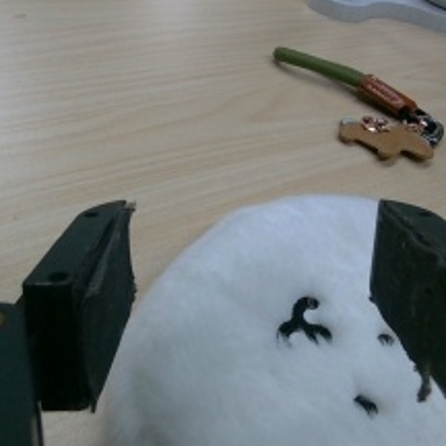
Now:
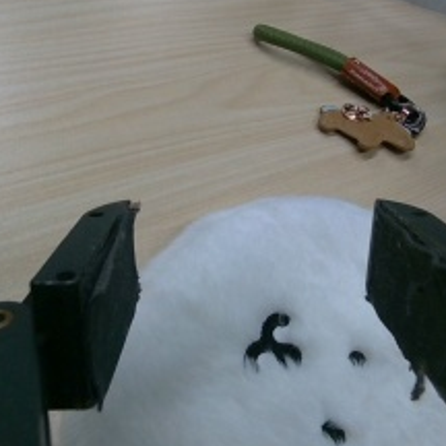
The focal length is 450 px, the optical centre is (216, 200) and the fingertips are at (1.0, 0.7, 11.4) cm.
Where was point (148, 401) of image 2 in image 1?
[188, 366]
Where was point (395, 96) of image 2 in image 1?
[412, 109]
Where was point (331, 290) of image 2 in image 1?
[358, 276]
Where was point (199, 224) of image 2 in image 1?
[230, 217]
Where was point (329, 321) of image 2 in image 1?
[357, 303]
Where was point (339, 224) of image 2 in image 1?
[363, 217]
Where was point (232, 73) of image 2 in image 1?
[255, 90]
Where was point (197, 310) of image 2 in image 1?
[231, 289]
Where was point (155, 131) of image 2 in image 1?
[184, 142]
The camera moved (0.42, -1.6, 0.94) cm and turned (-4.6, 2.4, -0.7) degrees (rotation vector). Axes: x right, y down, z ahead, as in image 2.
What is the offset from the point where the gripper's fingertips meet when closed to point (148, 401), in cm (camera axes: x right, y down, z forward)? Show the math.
In image 1: (188, 366)
Lens distortion: small
Corrected for the turn = (188, 366) rotated by (4.6, -2.4, 0.7) degrees = (168, 326)
Shift in y = 326 − 401 = -75 px
Pixels from centre = 326 − 200 = 126 px
Depth = (focal length × move down − pixels from centre × move ahead) ÷ shift = (450 × (-1.6) − 126 × 0.94) ÷ (-75) = (-720 − 118.44) ÷ (-75) = -838.44 ÷ (-75) = 11.2 cm
Right of the camera = (x − centre x) × depth ÷ focal length = (148 − 216) × 11.2 ÷ 450 = -1.7 cm
Down from the camera = (y − centre y) × depth ÷ focal length = (401 − 200) × 11.2 ÷ 450 = 5.0 cm
From the fingertips = (right, down, depth) − fingertips = (-1.7, 5.0, 11.2) − (1.0, 0.7, 11.4) = (-2.7, 4.3, -0.2) cm
Is that point where the fingertips would close? no
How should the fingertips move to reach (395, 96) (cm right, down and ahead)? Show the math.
In image 1: (412, 109)
Lens distortion: small
Corrected for the turn = (412, 109) rotated by (4.6, -2.4, 0.7) degrees = (395, 75)
Shift in y = 75 − 96 = -21 px
Pixels from centre = 75 − 200 = -125 px
Depth = (focal length × move down − pixels from centre × move ahead) ÷ shift = (450 × (-1.6) − (-125) × 0.94) ÷ (-21) = (-720 − (-117.5)) ÷ (-21) = -602.5 ÷ (-21) = 28.7 cm
Right of the camera = (x − centre x) × depth ÷ focal length = (395 − 216) × 28.7 ÷ 450 = 11.4 cm
Down from the camera = (y − centre y) × depth ÷ focal length = (96 − 200) × 28.7 ÷ 450 = -6.6 cm
From the fingertips = (right, down, depth) − fingertips = (11.4, -6.6, 28.7) − (1.0, 0.7, 11.4) = (10.4, -7.3, 17.3) cm
Is that point where the fingertips would close? no
